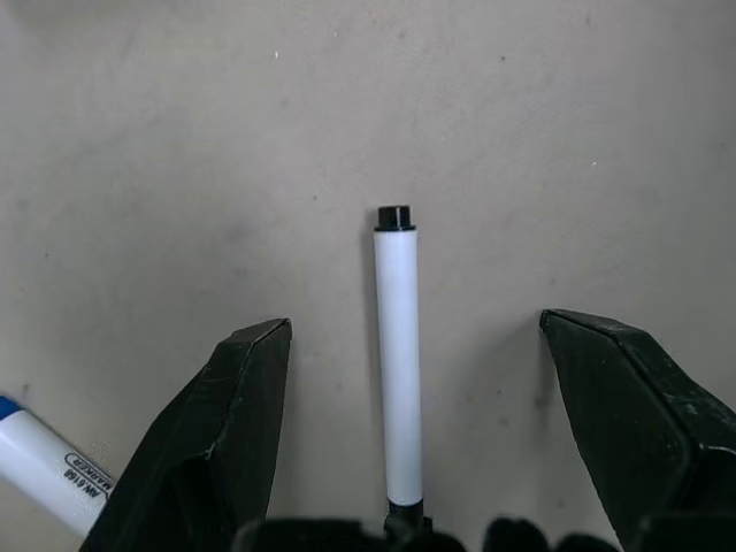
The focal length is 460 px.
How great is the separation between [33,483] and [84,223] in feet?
0.217

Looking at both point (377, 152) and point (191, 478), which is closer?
point (191, 478)

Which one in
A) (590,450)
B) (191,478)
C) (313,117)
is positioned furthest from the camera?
(313,117)

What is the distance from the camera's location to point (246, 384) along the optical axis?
72 millimetres

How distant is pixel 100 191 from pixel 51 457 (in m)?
0.069

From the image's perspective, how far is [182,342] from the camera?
11.9cm

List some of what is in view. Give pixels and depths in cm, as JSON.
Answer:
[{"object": "white marker", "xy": [400, 357], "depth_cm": 10.6}]

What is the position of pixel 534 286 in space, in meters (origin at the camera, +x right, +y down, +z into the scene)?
(0.041, 0.003, 0.113)

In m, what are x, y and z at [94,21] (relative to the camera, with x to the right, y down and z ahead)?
(-0.064, -0.060, 0.107)

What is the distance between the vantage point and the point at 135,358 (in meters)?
0.121

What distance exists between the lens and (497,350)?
0.377 ft

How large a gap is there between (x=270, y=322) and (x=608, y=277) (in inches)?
3.25

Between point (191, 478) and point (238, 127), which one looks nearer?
point (191, 478)

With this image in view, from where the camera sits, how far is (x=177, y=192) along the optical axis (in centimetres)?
11.3

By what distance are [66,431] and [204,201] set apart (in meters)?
0.076

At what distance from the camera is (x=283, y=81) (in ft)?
0.354

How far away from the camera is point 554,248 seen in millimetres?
112

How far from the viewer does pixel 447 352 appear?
115mm
